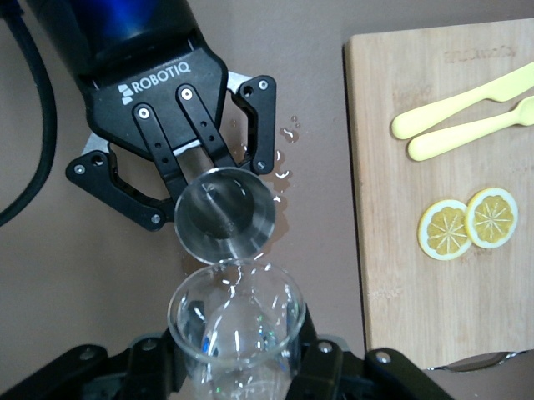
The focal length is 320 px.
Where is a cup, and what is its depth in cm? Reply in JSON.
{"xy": [236, 314], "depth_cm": 13.9}
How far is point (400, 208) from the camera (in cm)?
29.8
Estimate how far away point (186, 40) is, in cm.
14.8
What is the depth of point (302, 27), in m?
0.281
